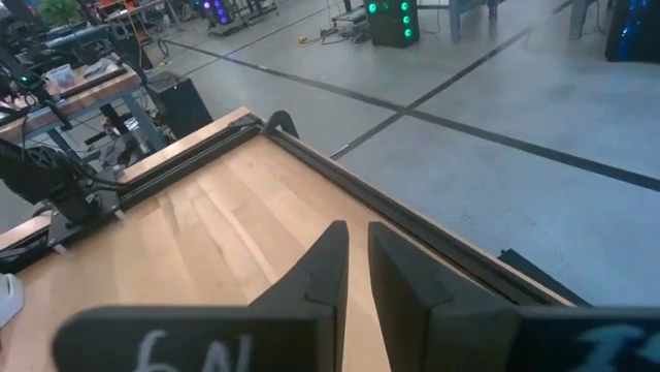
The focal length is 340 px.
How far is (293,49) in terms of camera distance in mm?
4226

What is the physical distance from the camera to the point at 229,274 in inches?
17.22

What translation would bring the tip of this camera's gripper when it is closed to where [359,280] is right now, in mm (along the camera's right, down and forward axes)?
(23, 87, 267)

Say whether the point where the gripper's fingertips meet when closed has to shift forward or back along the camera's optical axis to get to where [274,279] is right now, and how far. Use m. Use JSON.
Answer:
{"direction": "forward", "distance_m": 0.302}

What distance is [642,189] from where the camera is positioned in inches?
52.91

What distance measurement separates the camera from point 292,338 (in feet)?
0.11

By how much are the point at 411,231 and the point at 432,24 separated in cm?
365.6

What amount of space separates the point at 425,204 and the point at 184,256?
1.30 meters

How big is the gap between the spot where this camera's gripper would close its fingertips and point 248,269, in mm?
359

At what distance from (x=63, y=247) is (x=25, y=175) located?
5.56 inches

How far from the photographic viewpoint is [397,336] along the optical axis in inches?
3.34

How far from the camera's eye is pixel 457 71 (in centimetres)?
259.5

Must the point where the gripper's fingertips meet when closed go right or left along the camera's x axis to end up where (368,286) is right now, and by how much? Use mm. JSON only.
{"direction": "right", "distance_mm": 33}

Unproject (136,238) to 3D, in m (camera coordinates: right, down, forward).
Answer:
(-0.320, 0.087, 0.557)

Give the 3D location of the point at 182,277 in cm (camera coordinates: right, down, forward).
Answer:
(-20.0, 12.5, 45.7)

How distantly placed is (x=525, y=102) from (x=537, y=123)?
0.833 ft

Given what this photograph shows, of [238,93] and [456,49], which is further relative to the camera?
[238,93]

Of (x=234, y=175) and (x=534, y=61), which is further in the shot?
(x=534, y=61)

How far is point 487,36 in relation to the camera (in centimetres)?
298.0

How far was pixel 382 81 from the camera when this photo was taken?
2.82 metres

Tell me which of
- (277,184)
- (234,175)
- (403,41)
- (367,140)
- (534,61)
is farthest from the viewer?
(403,41)

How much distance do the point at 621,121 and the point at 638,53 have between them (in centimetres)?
70.2

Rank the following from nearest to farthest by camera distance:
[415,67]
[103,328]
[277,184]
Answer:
[103,328] → [277,184] → [415,67]

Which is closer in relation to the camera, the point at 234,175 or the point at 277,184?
the point at 277,184

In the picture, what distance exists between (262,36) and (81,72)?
3.62m

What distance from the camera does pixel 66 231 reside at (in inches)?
22.98

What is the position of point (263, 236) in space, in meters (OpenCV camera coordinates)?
(-0.092, 0.071, 0.477)
